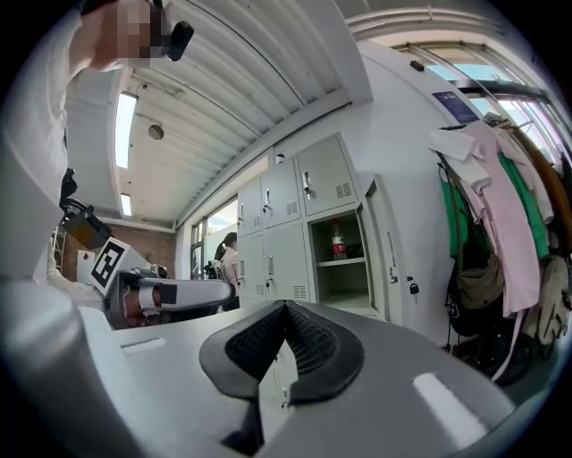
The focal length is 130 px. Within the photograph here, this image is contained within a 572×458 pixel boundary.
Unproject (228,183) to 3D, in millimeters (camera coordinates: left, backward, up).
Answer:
(1007, -2157, 805)

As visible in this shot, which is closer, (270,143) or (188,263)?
(270,143)

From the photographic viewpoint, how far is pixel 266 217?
0.862 meters

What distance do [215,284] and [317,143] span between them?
875mm

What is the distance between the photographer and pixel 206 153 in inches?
69.51

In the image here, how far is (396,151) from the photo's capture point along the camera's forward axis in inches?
32.05

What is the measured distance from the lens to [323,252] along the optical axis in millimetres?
777

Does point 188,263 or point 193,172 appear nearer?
point 193,172

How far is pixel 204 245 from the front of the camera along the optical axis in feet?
9.608

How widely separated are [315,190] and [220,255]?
126.6cm

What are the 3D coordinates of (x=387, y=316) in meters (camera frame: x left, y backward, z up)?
(-0.291, -0.299, -0.248)

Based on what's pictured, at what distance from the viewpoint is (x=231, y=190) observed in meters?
2.321

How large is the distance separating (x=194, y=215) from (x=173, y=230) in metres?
1.410

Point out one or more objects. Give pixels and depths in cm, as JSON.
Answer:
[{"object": "bottle", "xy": [339, 239], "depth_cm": 68.5}]

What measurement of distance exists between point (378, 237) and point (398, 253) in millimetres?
126

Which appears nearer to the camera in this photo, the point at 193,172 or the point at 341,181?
the point at 341,181

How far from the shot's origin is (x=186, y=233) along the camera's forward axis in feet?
10.864

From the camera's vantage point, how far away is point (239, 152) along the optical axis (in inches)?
75.63
